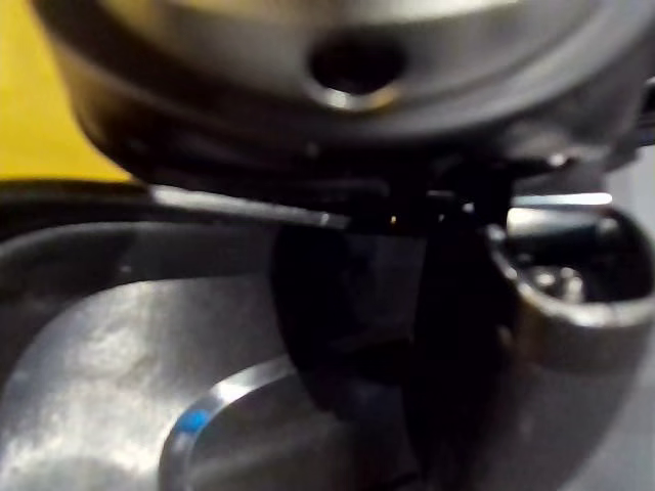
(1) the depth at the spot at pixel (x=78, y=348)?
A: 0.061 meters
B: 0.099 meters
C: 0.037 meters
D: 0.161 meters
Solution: A
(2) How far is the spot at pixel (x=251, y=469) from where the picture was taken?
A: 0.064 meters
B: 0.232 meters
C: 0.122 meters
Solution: A
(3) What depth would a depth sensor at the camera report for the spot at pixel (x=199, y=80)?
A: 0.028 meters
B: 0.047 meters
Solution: B
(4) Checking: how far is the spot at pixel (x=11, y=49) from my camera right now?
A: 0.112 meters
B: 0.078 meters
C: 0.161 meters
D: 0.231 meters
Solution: B
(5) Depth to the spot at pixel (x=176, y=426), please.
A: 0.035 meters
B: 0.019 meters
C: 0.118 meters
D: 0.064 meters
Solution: D
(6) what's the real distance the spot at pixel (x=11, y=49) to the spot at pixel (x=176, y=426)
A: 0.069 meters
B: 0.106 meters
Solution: B
